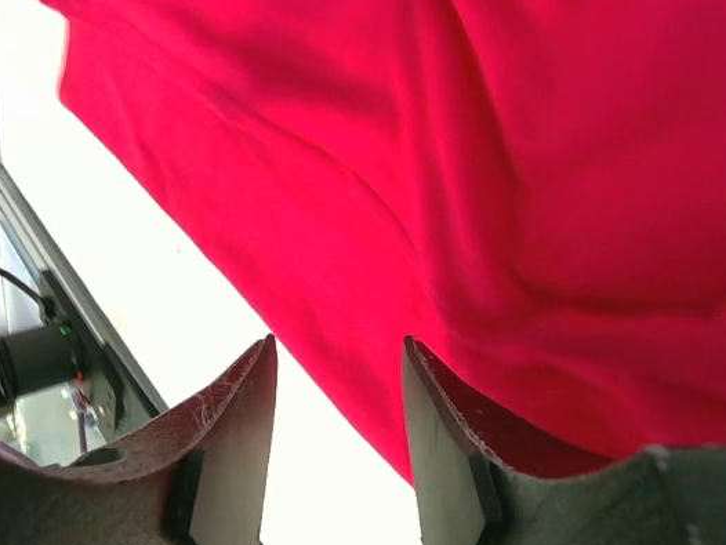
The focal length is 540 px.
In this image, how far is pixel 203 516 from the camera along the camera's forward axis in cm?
7.1

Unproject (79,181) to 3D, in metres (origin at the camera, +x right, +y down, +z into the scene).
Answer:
(-0.239, -0.077, 0.445)

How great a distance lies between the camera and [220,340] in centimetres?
32.3

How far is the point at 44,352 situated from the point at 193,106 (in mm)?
337

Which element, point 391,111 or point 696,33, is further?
point 391,111

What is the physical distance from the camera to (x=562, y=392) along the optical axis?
0.165 meters

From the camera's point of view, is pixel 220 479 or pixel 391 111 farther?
pixel 391 111

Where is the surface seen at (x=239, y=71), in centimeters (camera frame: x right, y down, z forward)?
(-5.6, -9.1, 24.1)

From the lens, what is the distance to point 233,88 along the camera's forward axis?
247 millimetres

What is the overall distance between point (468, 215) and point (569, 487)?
0.131m

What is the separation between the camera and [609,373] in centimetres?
15.2

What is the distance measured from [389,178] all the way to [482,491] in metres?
0.140

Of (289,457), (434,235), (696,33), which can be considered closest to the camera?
(696,33)

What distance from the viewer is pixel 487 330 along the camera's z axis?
176 millimetres

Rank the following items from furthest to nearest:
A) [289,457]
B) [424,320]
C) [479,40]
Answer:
[289,457] → [424,320] → [479,40]

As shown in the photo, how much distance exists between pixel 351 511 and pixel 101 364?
31.3 cm

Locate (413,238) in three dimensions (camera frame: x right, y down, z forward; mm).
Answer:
(17, -12, 188)

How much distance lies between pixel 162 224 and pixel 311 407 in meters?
0.164

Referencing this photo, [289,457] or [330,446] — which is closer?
[330,446]

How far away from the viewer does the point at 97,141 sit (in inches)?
15.62

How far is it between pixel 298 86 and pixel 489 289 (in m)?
0.112

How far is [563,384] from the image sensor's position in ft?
0.541

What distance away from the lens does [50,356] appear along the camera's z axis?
492 millimetres
